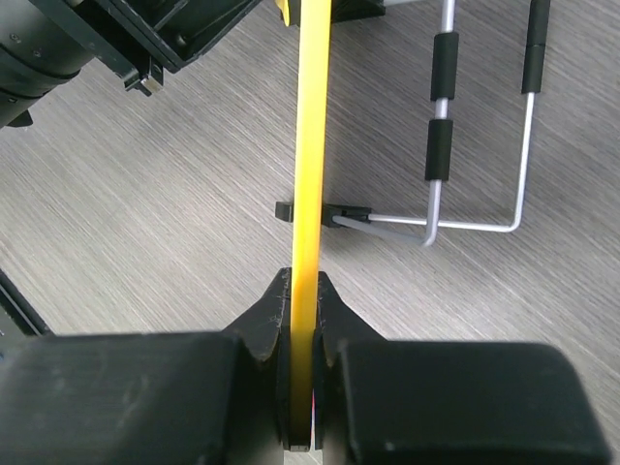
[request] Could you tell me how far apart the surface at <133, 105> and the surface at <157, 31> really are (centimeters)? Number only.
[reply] 20.8
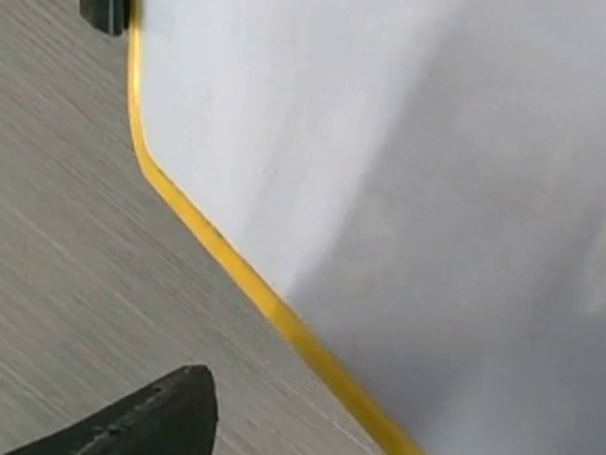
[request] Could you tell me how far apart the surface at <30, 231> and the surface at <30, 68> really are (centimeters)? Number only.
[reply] 6.1
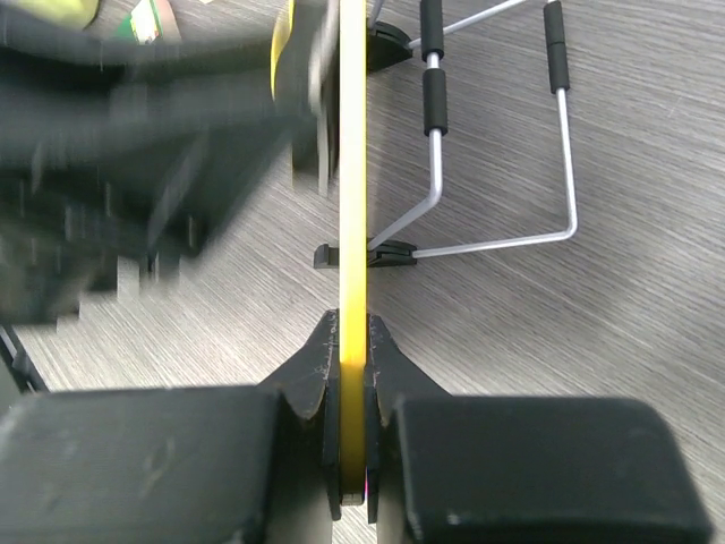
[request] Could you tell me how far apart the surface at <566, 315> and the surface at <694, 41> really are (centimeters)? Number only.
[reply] 16.3
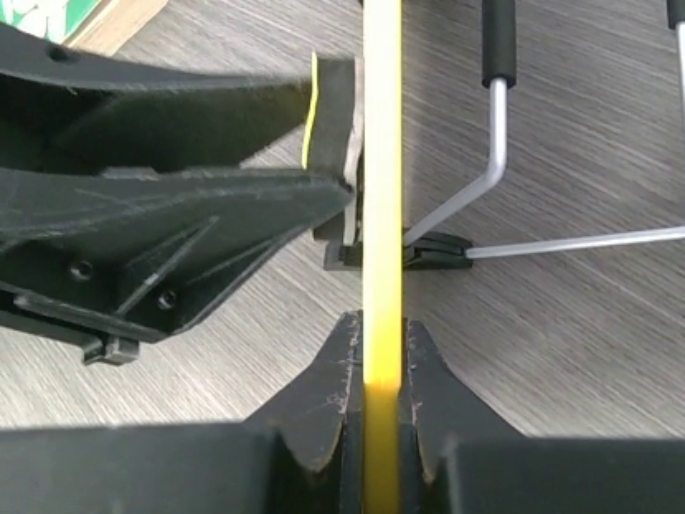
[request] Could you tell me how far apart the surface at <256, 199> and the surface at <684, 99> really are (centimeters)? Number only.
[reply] 18.9
